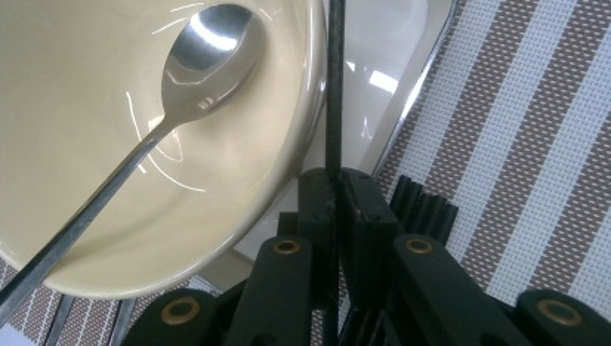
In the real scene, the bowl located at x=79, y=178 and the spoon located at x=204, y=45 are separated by 68mm, point to point.
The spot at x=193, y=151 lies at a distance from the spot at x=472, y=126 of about 113mm.
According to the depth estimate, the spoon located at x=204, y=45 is 119mm from the camera.
